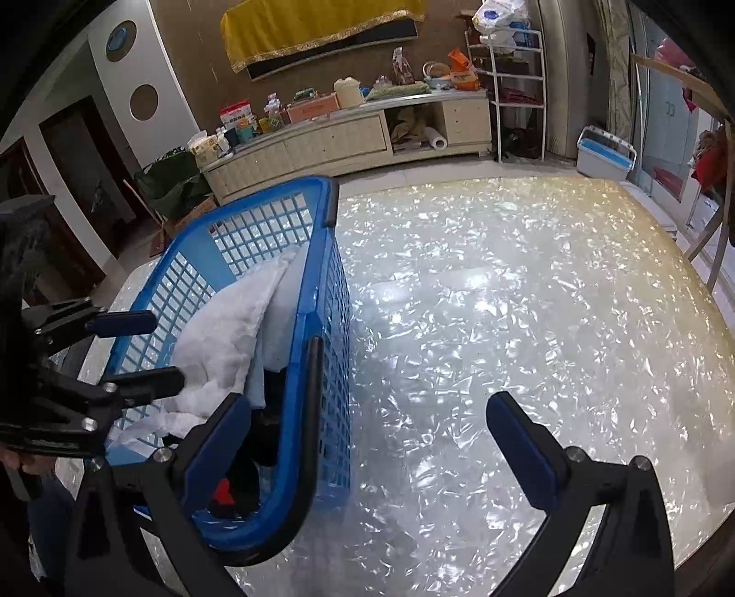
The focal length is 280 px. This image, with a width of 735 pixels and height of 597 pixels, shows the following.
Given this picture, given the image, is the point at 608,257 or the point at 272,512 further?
the point at 608,257

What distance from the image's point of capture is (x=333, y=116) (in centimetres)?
117.3

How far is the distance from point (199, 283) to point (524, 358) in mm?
318

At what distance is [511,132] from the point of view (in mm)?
1245

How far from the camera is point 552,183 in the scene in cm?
37.2

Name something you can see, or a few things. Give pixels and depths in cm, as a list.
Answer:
- cloth (230, 330): 15.8 cm

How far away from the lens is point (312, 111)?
115.0cm

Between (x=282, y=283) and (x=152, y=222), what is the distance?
3277mm

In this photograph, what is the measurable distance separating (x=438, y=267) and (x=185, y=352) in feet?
0.860

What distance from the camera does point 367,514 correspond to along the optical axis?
0.171m

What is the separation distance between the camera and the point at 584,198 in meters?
0.336

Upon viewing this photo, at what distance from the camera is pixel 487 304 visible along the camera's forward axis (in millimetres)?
264

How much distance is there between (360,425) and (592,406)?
20.4 cm

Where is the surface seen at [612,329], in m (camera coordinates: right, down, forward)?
(0.249, 0.018, 0.210)

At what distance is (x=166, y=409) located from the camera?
148mm

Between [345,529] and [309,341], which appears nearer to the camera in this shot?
[309,341]

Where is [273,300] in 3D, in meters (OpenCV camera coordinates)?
(-0.062, -0.008, 0.172)

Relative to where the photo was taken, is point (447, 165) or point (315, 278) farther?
point (447, 165)
